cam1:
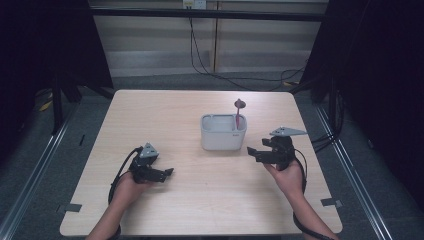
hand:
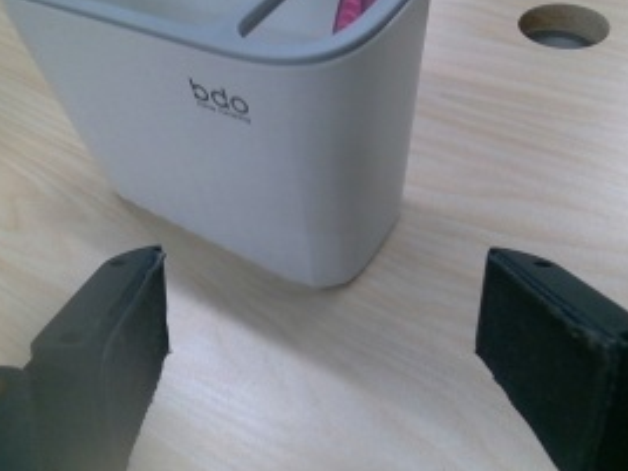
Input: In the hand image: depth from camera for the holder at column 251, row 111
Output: 5.5in
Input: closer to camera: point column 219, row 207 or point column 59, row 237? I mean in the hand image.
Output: point column 219, row 207
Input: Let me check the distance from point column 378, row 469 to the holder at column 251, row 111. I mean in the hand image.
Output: 4.8in
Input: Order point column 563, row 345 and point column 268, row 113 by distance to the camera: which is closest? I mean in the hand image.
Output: point column 563, row 345
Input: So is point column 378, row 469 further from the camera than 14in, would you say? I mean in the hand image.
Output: no
